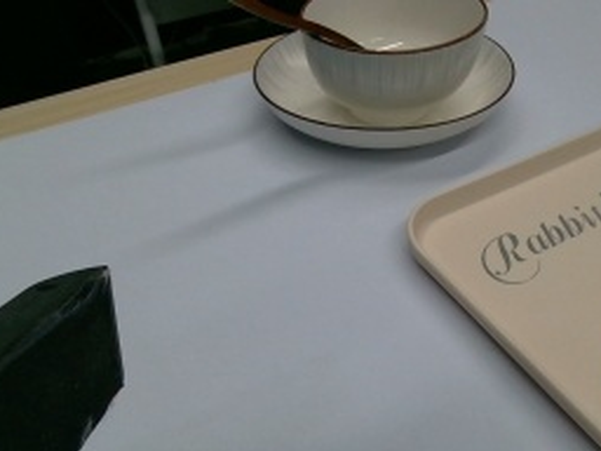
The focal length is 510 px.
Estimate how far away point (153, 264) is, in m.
0.271
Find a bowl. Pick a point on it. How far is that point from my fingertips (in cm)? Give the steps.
Where the fingertips would meet: pixel (376, 291), depth ≈ 11.2 cm
Bowl: pixel (388, 81), depth ≈ 29.0 cm
Ahead = object depth − fingertip depth = 29.0 − 11.2 = 17.8 cm
Right of the fingertips ≈ 2.3 cm
Down from the fingertips ≈ -11.6 cm
Total distance = √(ahead² + right² + down²) = √(17.8² + 2.3² + (-11.6)²) = 21.4 cm
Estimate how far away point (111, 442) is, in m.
0.202
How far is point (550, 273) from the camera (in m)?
0.254
